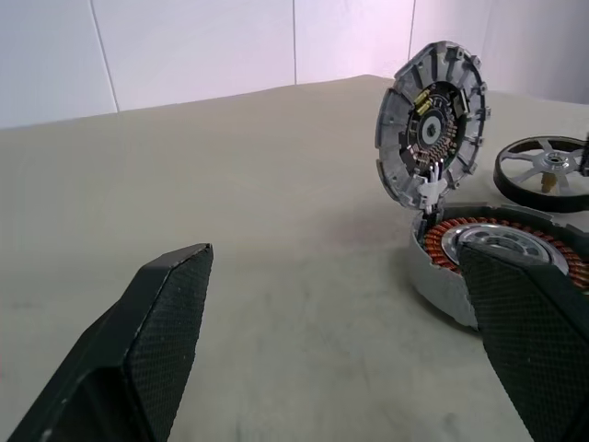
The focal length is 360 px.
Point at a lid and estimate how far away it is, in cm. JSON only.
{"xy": [434, 112], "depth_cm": 17.5}
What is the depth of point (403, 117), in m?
0.162
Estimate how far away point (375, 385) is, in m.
0.132
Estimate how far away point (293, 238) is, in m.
0.220
